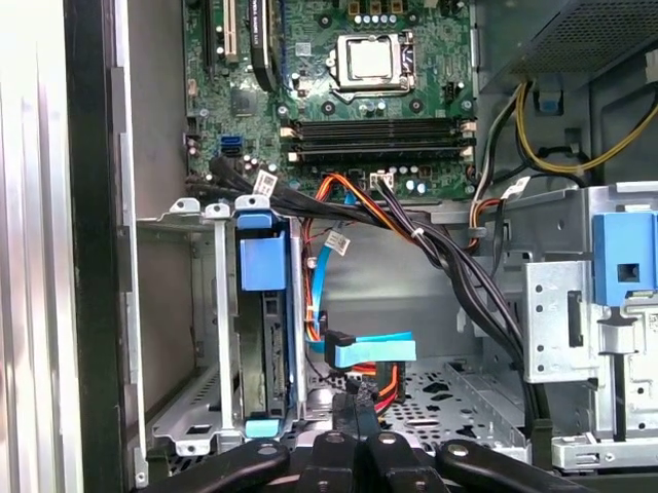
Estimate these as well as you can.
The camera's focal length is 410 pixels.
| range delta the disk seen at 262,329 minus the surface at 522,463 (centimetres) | 10.7 |
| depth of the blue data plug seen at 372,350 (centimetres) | 18.4 |
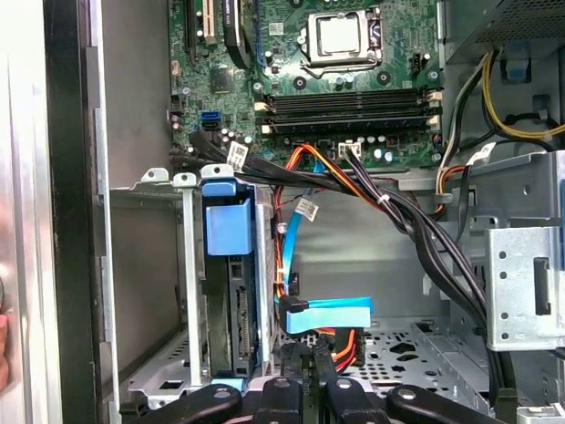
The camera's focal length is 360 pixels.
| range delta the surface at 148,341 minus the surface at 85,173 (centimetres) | 8.2 |
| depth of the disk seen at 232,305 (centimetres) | 19.5 |
